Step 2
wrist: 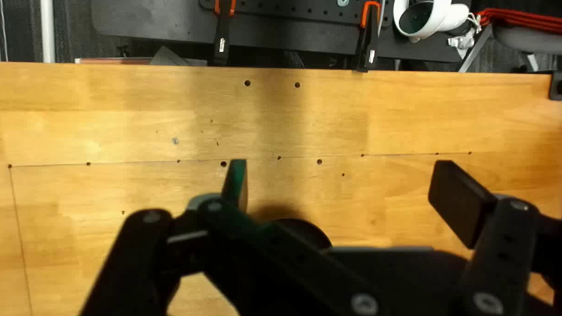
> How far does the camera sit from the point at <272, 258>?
8.4 centimetres.
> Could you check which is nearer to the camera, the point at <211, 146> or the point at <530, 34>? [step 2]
The point at <211, 146>.
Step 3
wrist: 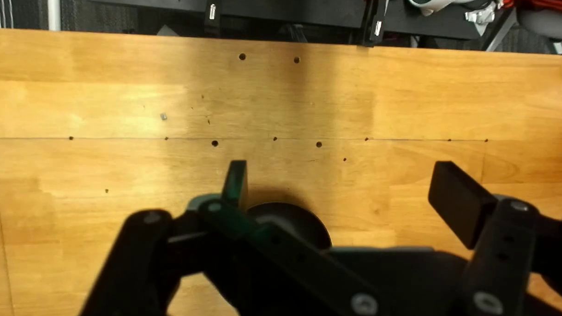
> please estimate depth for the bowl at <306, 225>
50.7 centimetres.
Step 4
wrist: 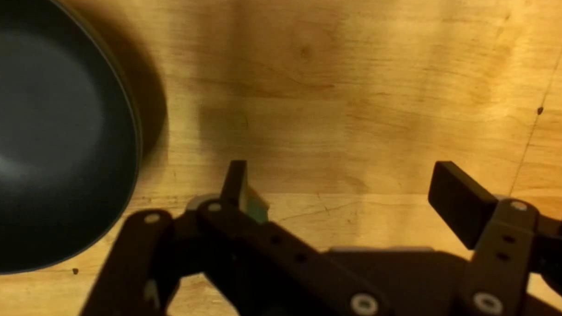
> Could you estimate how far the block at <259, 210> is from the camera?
27.2 centimetres.
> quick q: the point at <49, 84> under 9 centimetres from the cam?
No.
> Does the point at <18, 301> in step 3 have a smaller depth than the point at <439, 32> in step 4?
No.
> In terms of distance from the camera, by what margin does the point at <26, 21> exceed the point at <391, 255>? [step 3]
97.2 centimetres.
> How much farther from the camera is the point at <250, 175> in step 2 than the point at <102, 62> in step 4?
35.4 centimetres.
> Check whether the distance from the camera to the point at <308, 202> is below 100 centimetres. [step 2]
Yes.
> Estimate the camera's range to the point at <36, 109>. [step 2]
49.3 centimetres.
